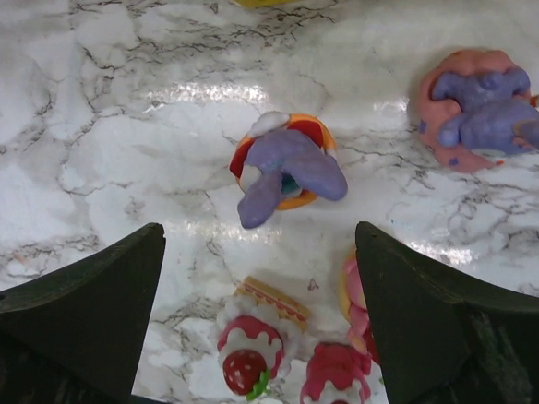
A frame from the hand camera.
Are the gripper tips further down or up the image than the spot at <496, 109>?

down

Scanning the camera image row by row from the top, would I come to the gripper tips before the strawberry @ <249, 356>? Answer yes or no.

yes

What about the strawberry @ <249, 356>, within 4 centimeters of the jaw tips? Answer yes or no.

no

